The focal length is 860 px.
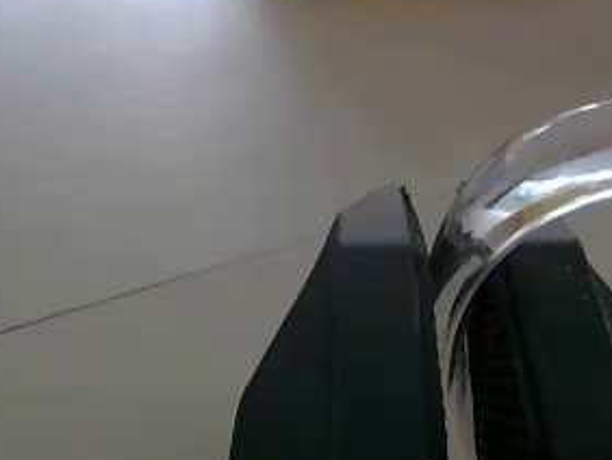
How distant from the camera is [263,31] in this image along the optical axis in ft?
1.050

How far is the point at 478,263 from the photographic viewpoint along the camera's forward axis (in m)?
0.079

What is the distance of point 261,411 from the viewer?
0.067 metres

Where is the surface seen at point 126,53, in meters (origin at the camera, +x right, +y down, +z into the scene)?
(-0.063, -0.063, 0.307)

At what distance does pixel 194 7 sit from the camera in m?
0.339

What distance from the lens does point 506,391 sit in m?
0.071

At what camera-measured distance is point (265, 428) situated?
0.217 ft

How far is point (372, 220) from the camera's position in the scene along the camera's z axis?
3.33 inches

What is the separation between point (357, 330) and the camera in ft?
0.234

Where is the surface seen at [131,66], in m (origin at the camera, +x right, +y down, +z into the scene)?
(-0.059, -0.057, 0.298)

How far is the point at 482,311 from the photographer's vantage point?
0.078 metres
